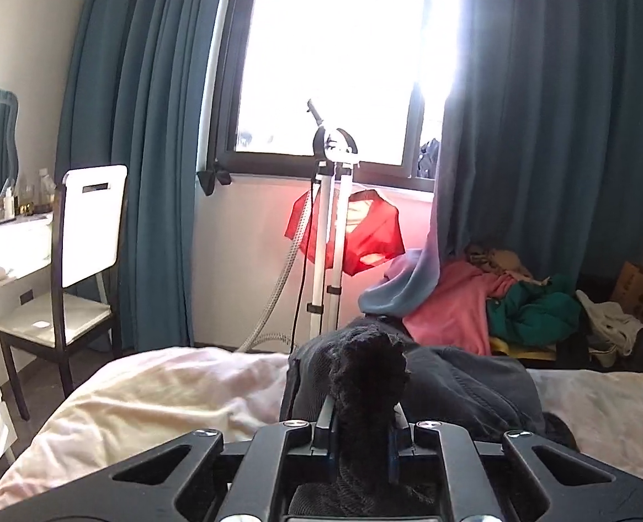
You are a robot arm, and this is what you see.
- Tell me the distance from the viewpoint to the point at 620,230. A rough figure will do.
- 1.6m
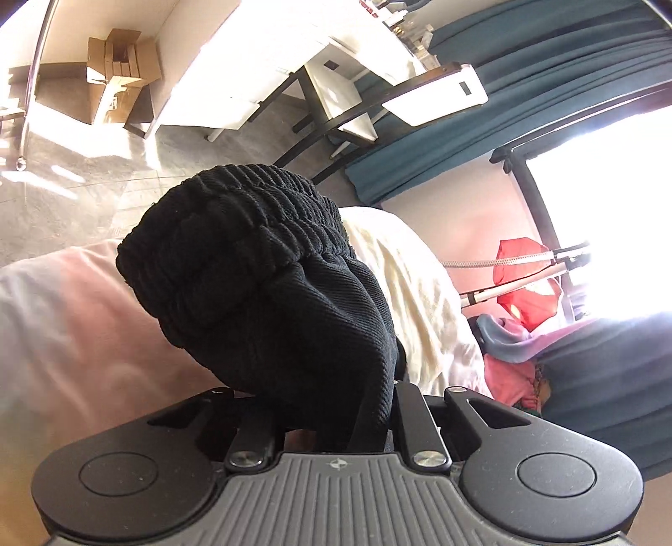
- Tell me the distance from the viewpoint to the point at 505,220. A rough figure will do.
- 1.5m
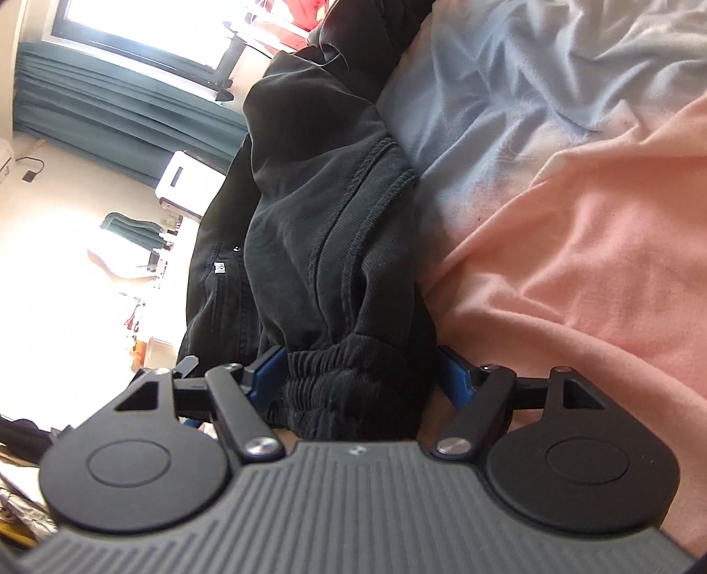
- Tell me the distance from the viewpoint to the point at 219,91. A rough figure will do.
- 1.6m
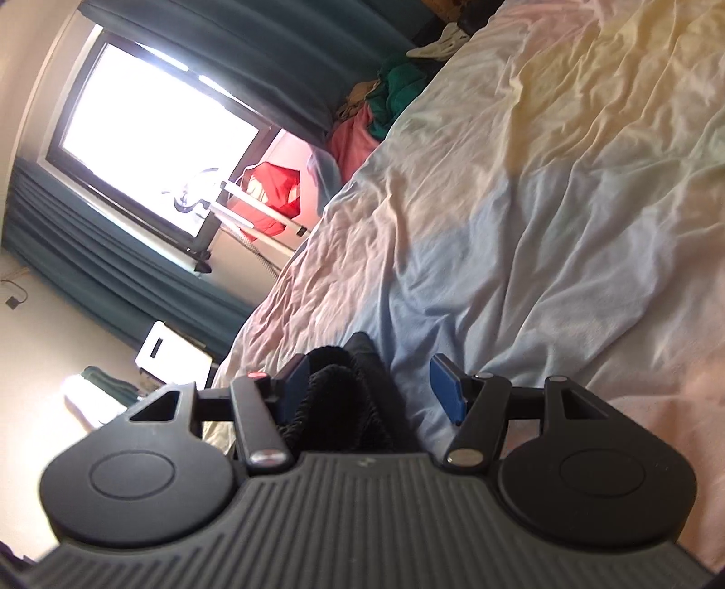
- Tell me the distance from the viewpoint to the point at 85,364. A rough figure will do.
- 1.5m
